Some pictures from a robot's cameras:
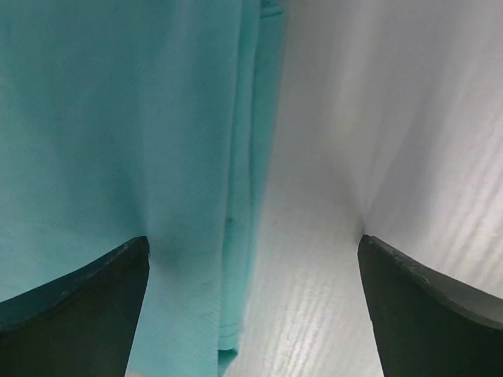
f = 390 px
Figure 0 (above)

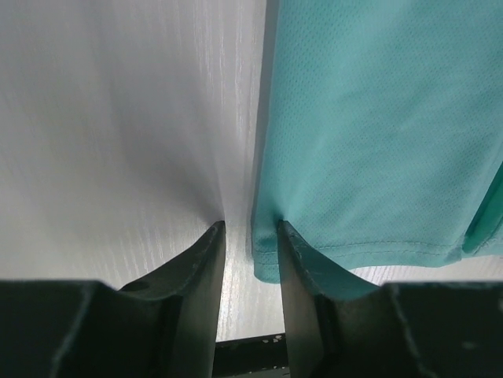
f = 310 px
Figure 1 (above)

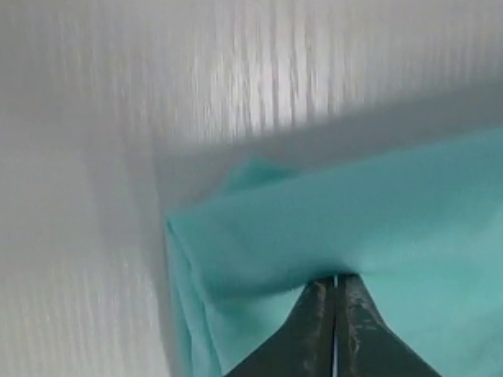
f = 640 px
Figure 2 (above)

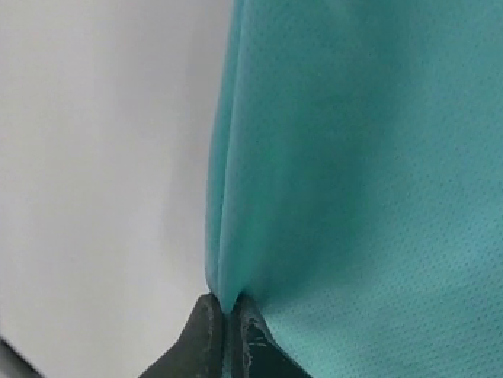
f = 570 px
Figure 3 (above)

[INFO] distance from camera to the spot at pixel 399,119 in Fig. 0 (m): 0.13
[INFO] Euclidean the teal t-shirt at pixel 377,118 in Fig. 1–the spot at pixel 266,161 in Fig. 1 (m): 0.05
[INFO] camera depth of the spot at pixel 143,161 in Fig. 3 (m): 0.23
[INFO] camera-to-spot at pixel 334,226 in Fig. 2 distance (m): 0.15
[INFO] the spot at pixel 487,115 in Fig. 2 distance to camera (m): 0.17
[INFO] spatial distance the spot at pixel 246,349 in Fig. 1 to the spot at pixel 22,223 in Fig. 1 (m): 0.16
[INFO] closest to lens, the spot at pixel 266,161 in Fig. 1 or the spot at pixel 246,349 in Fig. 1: spot at pixel 266,161 in Fig. 1
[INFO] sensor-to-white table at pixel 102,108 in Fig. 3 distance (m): 0.23
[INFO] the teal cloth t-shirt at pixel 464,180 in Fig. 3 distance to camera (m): 0.14
